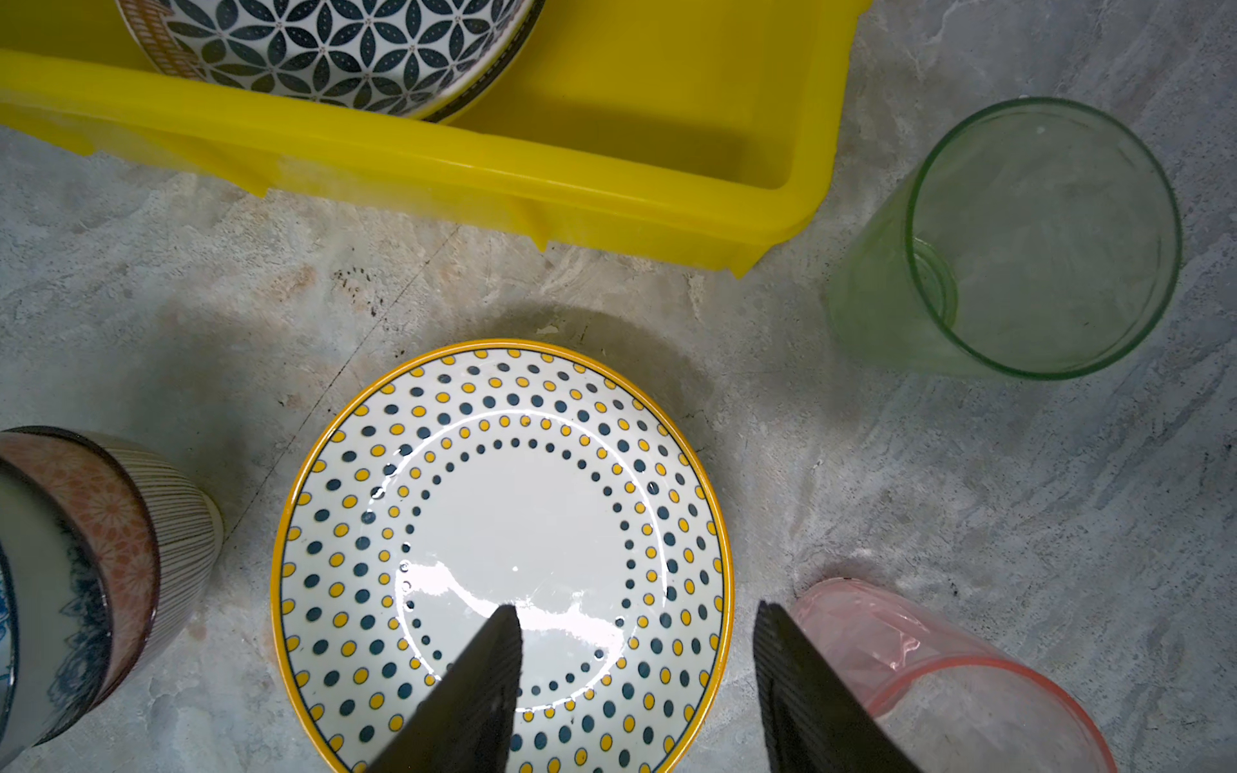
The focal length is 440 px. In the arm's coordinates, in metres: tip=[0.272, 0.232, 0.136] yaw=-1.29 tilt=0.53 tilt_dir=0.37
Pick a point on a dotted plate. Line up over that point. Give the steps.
Dotted plate: pixel (504, 478)
Spot straight below the gripper: (643, 506)
Offset right in the image ~ -0.070 m
Offset up in the image ~ 0.012 m
Image right, in the arm's axes = (cos(yaw), sin(yaw)) = (cos(-1.29), sin(-1.29)) = (0.277, -0.961)
Image up, in the arm's axes = (-sin(yaw), cos(yaw)) = (0.961, 0.277)
Move = offset right * image right + offset up * image up = -0.070 * (0.277, -0.961) + 0.012 * (0.961, 0.277) = (-0.008, 0.071) m
Goal = tip + move = (0.272, 0.232) + (-0.008, 0.071) = (0.264, 0.303) m
Length of the move = sqrt((-0.008)**2 + 0.071**2) = 0.071 m
Already lined up (within 0.02 m)? 0.071 >= 0.02, so no
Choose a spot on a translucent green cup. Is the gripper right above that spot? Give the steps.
Translucent green cup: pixel (1011, 183)
Spot straight below the gripper: (643, 506)
Offset right in the image ~ 0.142 m
Offset up in the image ~ 0.125 m
Image right, in the arm's axes = (cos(yaw), sin(yaw)) = (cos(-1.29), sin(-1.29)) = (0.277, -0.961)
Image up, in the arm's axes = (-sin(yaw), cos(yaw)) = (0.961, 0.277)
Move = offset right * image right + offset up * image up = 0.142 * (0.277, -0.961) + 0.125 * (0.961, 0.277) = (0.159, -0.102) m
Goal = tip + move = (0.272, 0.232) + (0.159, -0.102) = (0.431, 0.130) m
Length of the move = sqrt(0.159**2 + (-0.102)**2) = 0.189 m
Lined up (within 0.02 m)? 0.189 >= 0.02, so no
